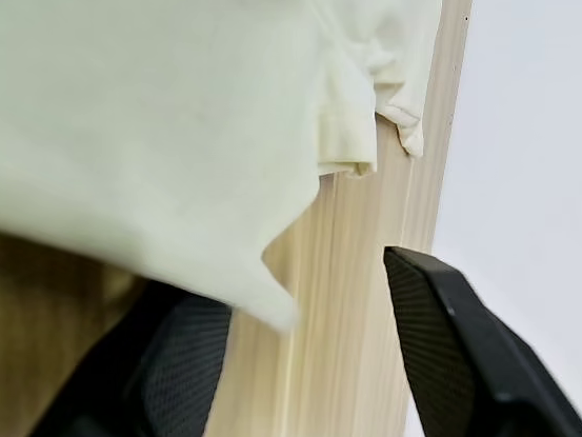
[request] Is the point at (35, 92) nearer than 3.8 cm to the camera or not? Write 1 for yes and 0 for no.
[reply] 0
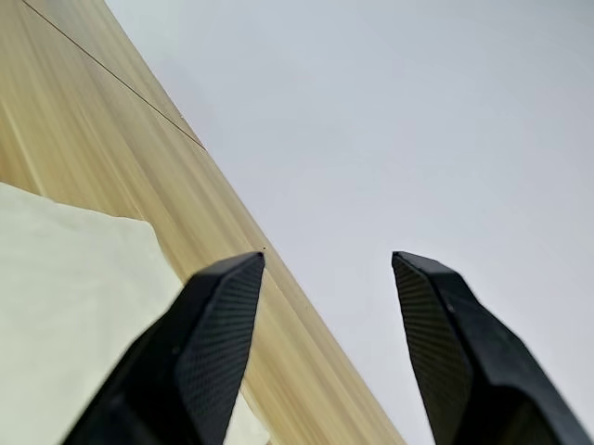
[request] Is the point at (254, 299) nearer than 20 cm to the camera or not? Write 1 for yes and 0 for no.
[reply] 1
